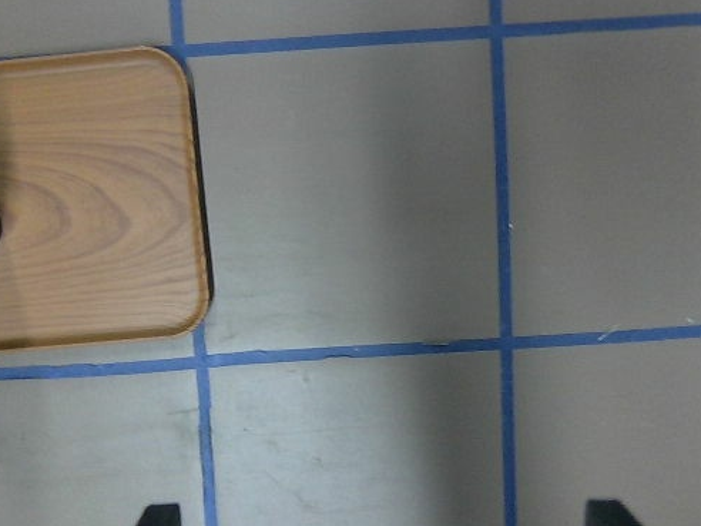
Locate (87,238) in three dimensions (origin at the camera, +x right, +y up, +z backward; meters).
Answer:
(-0.205, 0.019, -0.508)

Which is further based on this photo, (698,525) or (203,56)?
(698,525)

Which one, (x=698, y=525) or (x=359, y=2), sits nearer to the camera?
(x=359, y=2)

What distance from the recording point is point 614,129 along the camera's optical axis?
1.686ft

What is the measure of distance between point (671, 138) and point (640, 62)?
63mm

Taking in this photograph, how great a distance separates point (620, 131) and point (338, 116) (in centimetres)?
21.7

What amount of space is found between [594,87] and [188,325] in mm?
362

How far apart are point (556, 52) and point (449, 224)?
0.15 m

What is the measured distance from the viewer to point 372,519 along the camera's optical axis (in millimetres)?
531

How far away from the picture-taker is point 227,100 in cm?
50.6

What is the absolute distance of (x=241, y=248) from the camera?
0.51m

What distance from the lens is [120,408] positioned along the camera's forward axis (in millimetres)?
520

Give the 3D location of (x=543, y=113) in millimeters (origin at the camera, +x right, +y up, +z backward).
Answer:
(148, 114, -512)

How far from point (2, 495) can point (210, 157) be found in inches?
12.70

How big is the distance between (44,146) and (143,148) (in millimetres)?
76

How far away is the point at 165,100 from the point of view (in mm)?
502

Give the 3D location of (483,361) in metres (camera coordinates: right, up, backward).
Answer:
(0.105, -0.078, -0.524)

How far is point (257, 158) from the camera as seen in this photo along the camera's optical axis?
50.9 centimetres

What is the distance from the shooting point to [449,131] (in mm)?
511

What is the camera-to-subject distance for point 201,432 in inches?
20.58
